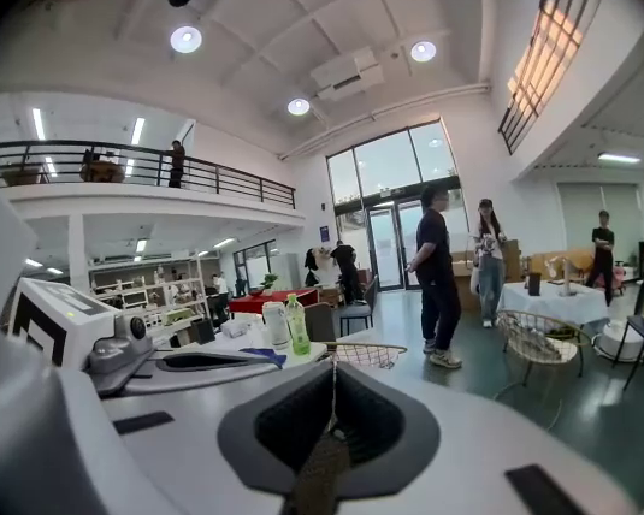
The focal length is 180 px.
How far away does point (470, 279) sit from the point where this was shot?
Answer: Around 2.292 metres.
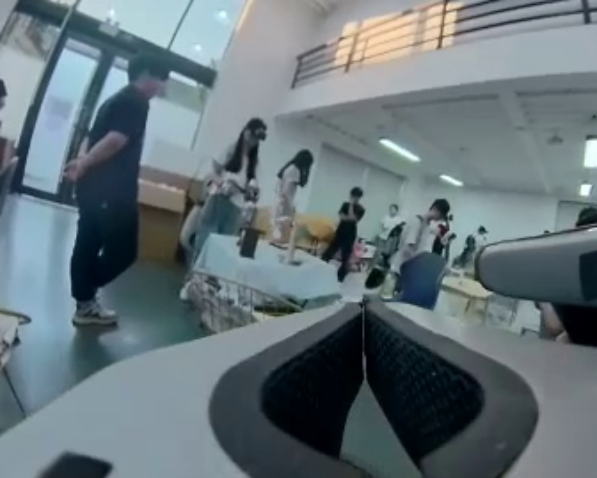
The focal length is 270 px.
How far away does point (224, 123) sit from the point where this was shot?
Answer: Around 4.121 metres.
